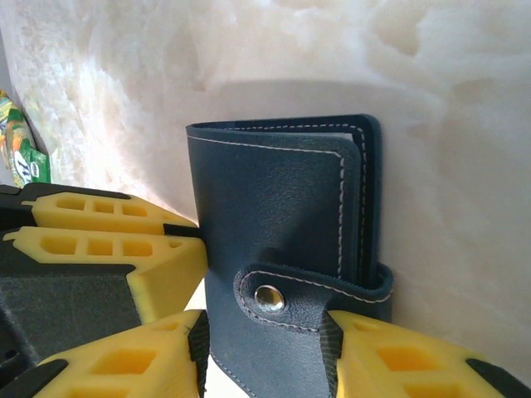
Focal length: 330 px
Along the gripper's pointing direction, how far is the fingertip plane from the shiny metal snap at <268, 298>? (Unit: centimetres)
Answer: 1.0
